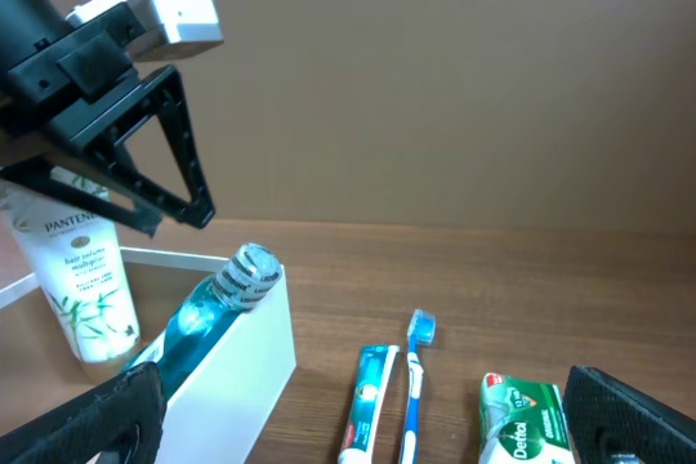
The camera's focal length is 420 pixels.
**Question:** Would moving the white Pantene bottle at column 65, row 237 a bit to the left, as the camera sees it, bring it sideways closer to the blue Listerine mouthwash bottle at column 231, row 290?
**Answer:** No

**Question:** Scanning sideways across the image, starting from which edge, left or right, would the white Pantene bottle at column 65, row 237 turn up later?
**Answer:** Right

